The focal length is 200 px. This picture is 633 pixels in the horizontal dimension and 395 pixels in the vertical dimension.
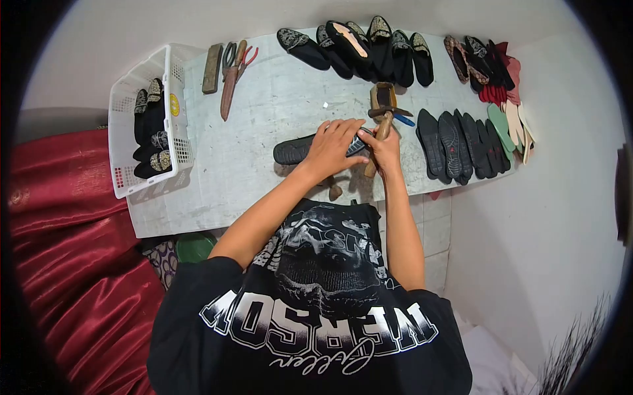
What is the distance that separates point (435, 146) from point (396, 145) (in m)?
0.338

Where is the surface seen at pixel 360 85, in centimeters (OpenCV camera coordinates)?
(15.0, -39.0, 61.6)

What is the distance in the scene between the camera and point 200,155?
2.066 ft

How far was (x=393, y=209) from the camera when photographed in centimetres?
40.8

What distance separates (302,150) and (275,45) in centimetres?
46.0

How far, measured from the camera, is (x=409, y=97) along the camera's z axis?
24.71 inches

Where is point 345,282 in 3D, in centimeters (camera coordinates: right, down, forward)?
(4.4, 13.0, 28.7)

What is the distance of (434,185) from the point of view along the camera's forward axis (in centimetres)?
68.3

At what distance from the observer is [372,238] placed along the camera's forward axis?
0.501 metres

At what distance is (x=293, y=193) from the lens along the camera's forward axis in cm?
40.1

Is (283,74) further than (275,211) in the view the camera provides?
Yes

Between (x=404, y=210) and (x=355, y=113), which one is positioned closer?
(x=404, y=210)

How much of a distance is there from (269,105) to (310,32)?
32.9cm

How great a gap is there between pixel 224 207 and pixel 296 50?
24.01 inches

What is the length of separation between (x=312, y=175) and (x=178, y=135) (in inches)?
19.26

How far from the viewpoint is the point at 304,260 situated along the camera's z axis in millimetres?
309

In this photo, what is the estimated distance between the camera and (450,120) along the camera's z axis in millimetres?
617

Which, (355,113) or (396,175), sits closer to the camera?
(396,175)

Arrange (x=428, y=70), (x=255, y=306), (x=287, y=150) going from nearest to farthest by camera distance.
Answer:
1. (x=255, y=306)
2. (x=287, y=150)
3. (x=428, y=70)

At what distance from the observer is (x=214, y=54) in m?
0.537

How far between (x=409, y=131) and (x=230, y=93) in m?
0.638

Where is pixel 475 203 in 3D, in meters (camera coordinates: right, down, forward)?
(1.509, 0.064, 1.503)

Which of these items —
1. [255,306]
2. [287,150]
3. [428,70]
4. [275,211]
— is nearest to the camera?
[255,306]
